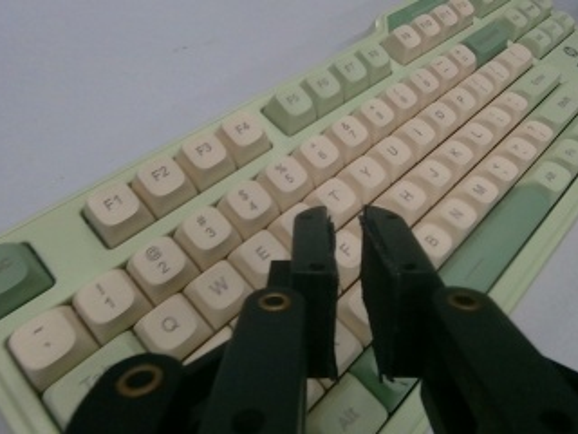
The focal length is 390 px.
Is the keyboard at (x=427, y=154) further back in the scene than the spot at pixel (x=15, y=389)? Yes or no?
yes
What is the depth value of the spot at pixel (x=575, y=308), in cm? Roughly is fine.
about 17 centimeters
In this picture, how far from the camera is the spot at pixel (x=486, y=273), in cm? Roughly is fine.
about 14 centimeters
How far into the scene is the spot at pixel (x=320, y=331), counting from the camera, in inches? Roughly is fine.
about 3 inches
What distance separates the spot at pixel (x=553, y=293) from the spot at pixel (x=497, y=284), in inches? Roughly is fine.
about 2 inches
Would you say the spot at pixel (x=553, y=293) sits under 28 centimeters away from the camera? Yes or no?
yes
